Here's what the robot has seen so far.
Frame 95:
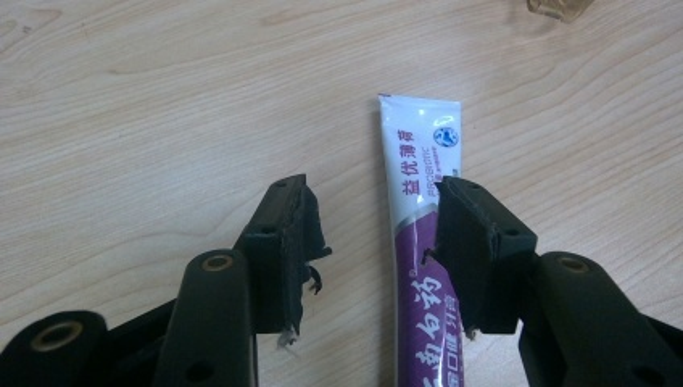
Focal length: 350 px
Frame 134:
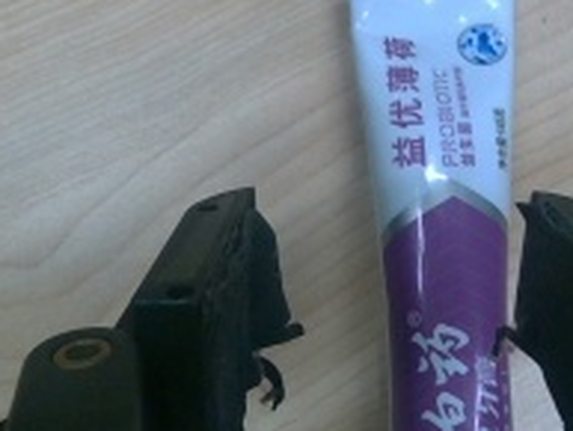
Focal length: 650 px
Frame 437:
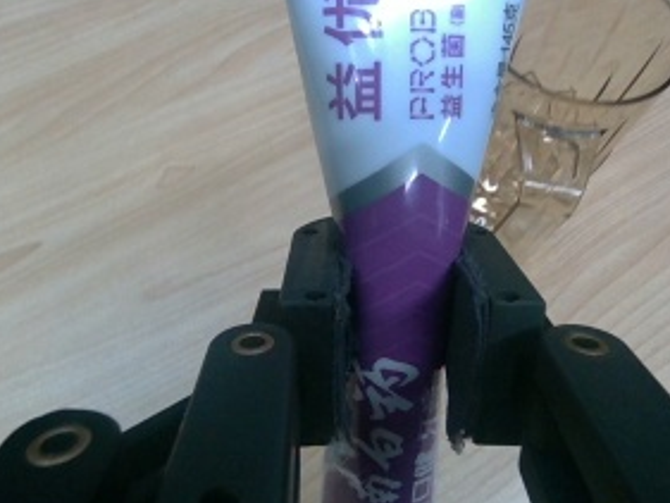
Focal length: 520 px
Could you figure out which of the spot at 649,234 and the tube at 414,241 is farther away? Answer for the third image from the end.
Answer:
spot at 649,234
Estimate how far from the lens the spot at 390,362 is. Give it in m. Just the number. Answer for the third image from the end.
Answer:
0.166
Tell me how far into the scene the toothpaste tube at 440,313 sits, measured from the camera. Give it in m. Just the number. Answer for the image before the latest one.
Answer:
0.144
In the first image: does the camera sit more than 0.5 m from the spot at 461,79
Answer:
no
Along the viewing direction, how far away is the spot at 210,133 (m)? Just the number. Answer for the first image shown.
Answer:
0.191
